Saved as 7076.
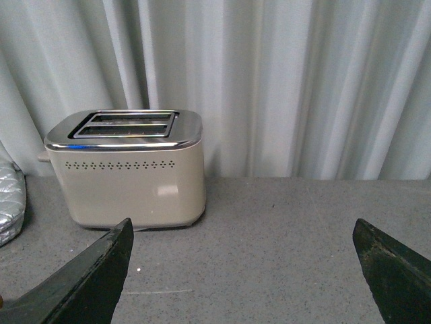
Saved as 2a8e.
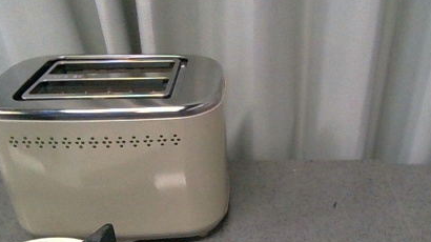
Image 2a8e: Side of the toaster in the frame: left.
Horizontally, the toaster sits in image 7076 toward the left.
